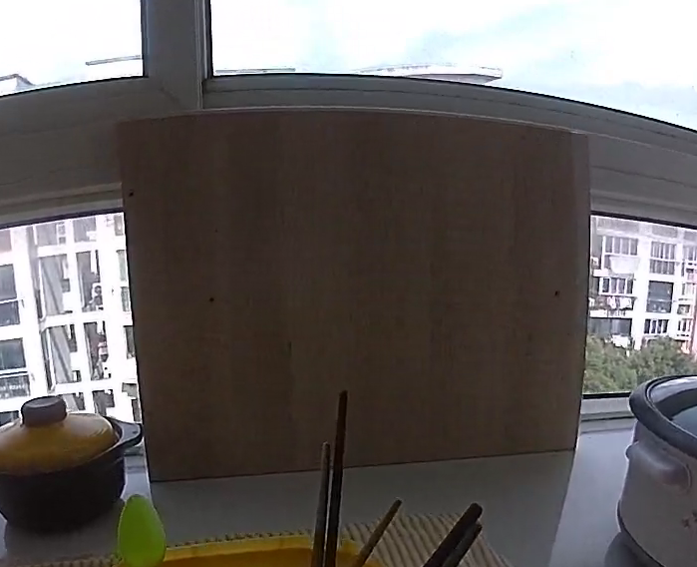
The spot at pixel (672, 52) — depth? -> roughly 87.7 cm
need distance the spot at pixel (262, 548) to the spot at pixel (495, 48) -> roughly 74.6 cm
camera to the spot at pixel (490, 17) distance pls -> roughly 79.9 cm
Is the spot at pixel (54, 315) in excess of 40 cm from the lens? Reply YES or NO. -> YES
